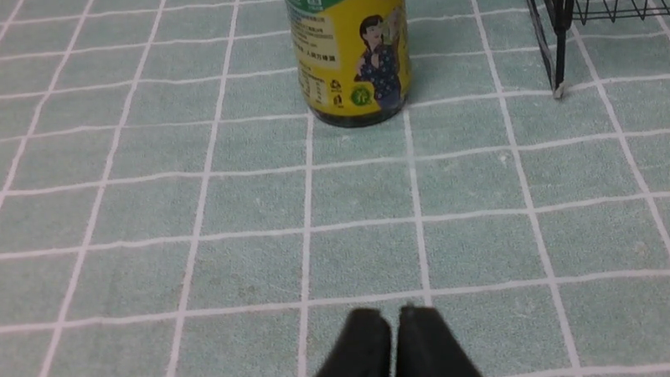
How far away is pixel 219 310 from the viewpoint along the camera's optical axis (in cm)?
30.0

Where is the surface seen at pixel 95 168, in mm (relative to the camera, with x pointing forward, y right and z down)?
(371, -115, -10)

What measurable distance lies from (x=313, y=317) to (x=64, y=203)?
13.9 cm

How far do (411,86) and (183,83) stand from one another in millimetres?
124

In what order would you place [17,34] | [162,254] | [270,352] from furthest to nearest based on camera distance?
[17,34] > [162,254] > [270,352]

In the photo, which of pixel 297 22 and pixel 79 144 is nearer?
pixel 297 22

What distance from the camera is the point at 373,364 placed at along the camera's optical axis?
0.312ft

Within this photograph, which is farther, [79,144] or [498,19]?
[498,19]

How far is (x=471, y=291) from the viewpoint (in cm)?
29.2

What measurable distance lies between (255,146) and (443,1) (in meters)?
0.159

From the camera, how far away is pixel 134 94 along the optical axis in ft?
1.359

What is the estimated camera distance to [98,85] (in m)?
0.423

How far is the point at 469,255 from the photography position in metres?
0.304

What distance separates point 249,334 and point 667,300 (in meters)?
0.158

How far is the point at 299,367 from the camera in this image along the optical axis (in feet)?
0.906

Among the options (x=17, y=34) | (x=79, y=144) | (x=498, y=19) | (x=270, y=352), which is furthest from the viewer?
(x=17, y=34)

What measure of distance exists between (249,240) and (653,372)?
166mm

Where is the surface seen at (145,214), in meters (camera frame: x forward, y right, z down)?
(0.344, -0.085, 0.012)

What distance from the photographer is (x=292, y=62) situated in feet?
1.376

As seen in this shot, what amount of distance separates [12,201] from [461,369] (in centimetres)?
31.4

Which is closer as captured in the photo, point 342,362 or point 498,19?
point 342,362

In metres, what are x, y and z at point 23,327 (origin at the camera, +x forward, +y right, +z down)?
(0.305, -0.121, 0.054)

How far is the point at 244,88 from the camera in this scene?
1.335ft
